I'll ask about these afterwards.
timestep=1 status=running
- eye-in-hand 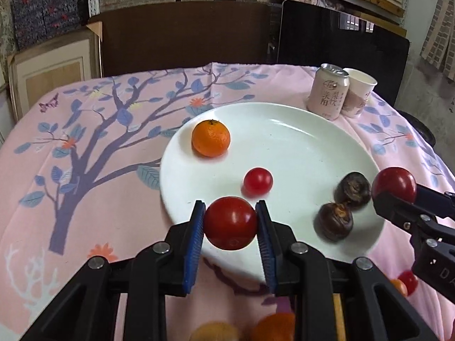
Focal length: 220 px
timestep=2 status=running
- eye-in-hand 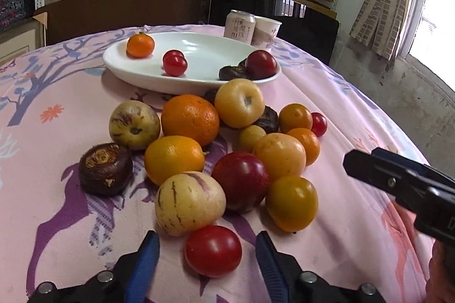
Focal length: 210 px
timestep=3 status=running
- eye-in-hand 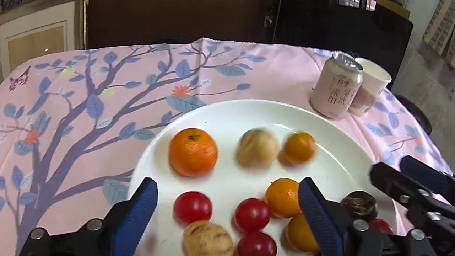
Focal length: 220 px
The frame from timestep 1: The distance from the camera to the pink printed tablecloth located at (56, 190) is 0.210 m.
